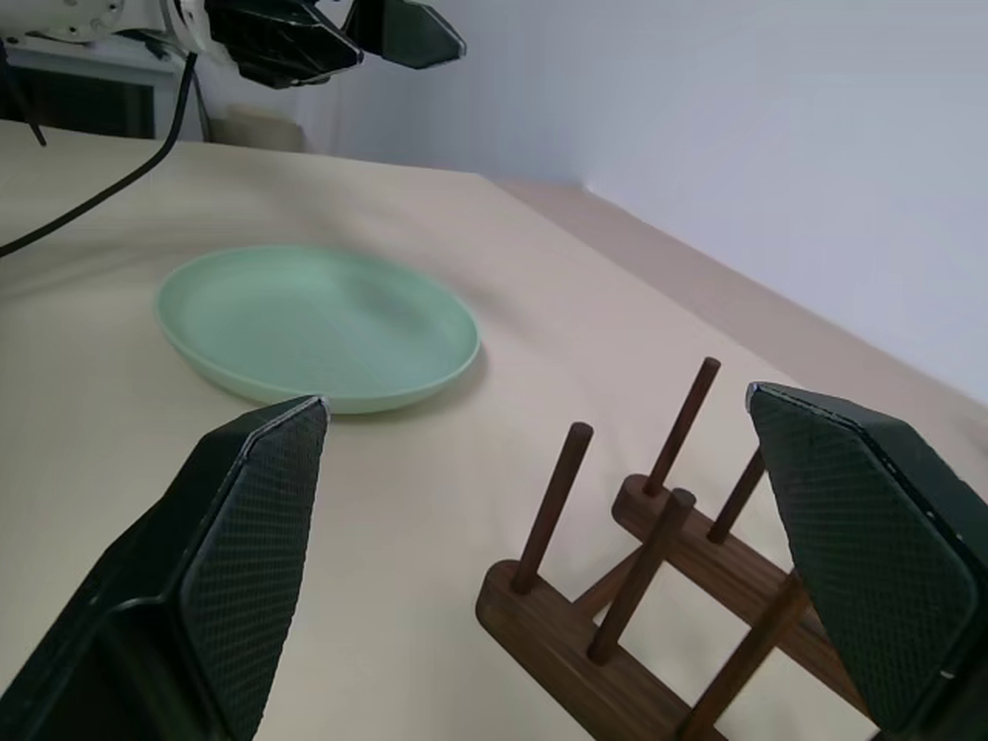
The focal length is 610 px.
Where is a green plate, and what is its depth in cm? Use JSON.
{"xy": [337, 297], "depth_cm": 42.7}
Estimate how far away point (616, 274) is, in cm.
64.7
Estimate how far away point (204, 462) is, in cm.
7.2
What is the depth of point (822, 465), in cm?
8.2
